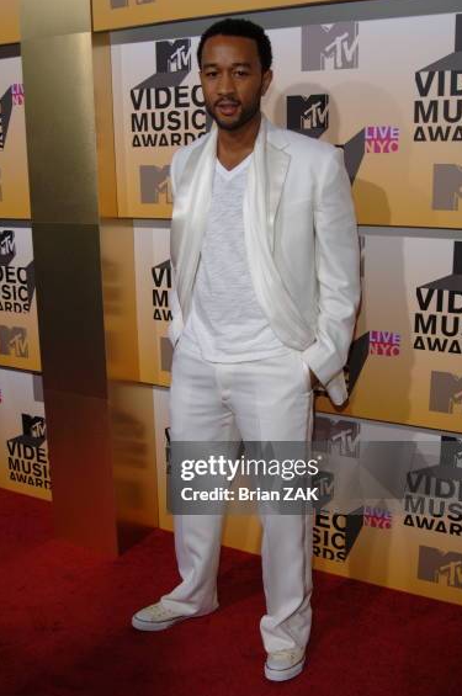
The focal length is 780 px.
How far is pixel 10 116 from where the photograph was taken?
10.4 feet

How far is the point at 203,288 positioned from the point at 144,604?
3.89ft

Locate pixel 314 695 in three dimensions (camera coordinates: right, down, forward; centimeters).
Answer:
(24, 100, 224)

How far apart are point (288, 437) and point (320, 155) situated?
0.78 metres

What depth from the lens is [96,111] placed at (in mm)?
2740

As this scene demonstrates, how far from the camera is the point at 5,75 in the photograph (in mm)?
3152

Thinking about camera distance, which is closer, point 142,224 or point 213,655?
point 213,655

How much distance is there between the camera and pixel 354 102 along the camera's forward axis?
2.46 meters

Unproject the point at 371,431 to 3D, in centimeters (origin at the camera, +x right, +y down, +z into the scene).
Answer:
(49, 29, 273)

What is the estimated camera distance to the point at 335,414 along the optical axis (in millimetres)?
2781

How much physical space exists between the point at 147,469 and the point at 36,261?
3.10 ft

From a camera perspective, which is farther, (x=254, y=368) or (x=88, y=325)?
(x=88, y=325)

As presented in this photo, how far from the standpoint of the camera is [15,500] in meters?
3.58

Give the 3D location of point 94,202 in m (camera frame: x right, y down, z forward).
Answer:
(-0.49, -0.52, 2.79)

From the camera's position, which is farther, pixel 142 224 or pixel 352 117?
pixel 142 224

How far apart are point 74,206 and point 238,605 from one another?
154cm

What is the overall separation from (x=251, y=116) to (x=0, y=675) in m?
1.80

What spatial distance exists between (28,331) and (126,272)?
2.26 ft

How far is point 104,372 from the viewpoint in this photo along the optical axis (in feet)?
9.61

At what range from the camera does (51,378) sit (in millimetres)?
3098

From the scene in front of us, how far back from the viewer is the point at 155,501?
3.27 meters
